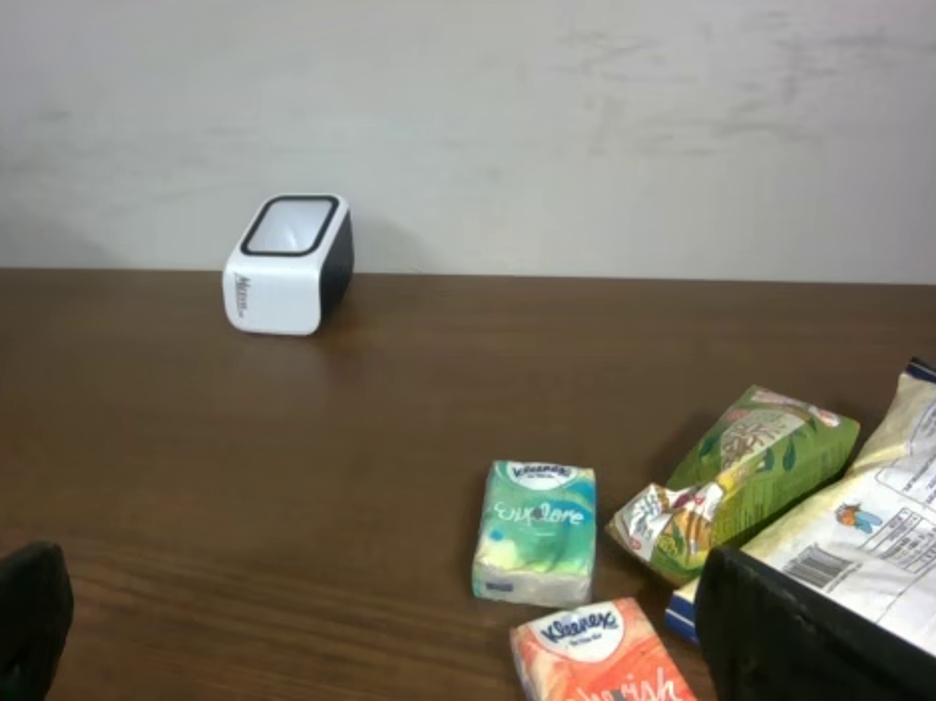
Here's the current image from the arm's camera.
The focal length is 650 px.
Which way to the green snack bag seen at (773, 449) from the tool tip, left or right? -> right
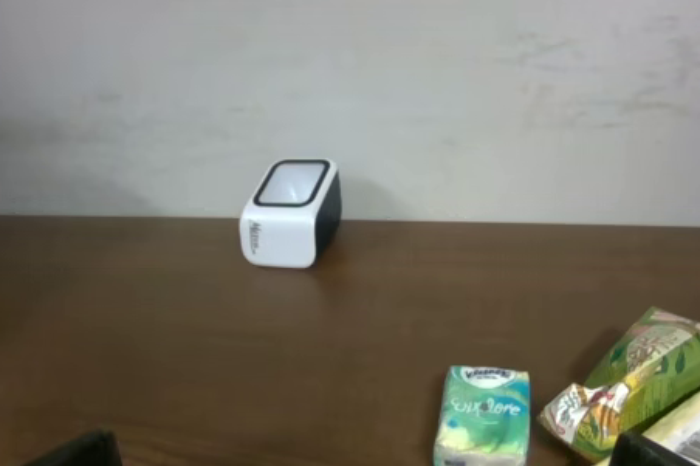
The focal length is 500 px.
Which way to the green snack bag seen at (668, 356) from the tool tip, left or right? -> right
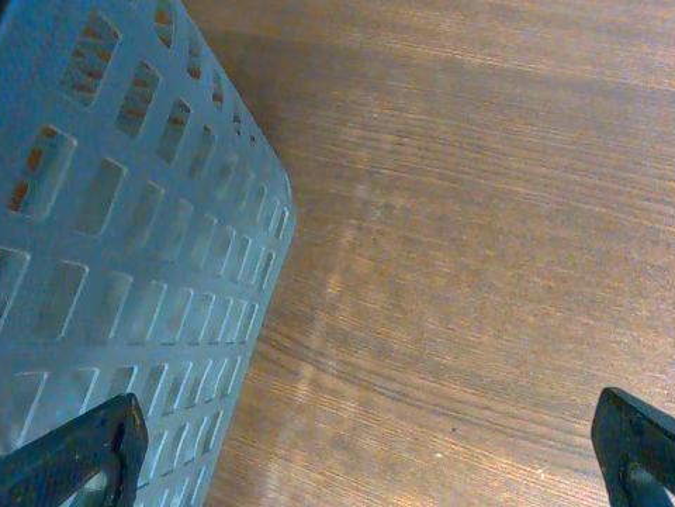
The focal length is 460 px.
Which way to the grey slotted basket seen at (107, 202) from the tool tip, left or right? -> left
